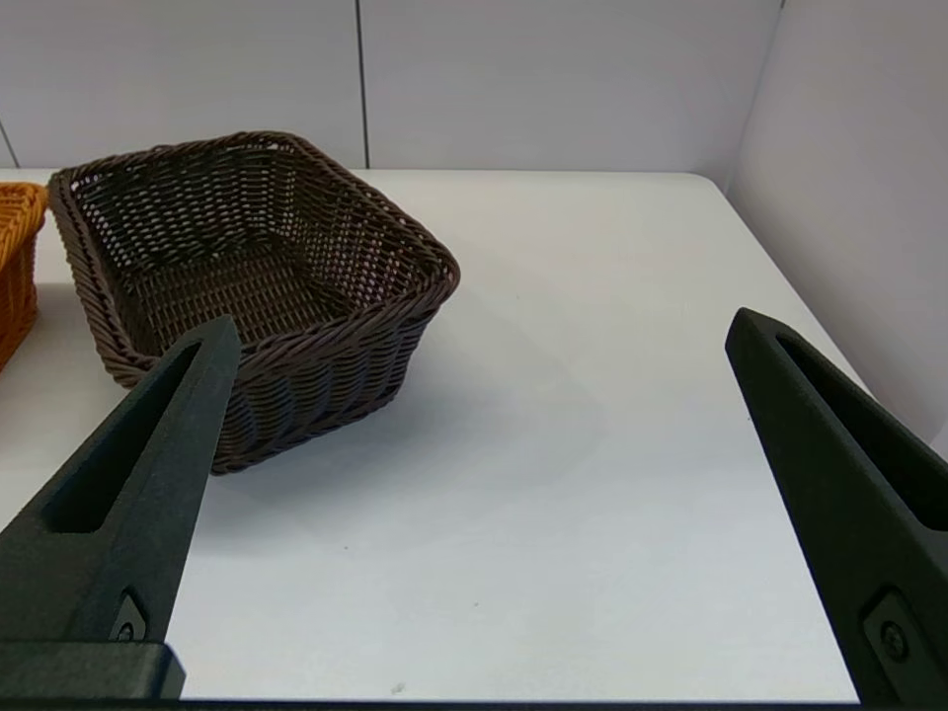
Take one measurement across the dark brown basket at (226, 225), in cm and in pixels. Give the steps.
Real size ≈ 20.2 cm
Opposite edges: (94, 339), (419, 225)
Apparent size = √((419 − 94)² + (339 − 225)²) = 344 px
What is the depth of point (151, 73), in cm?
65.8
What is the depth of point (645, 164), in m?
0.709
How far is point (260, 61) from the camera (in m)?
0.648
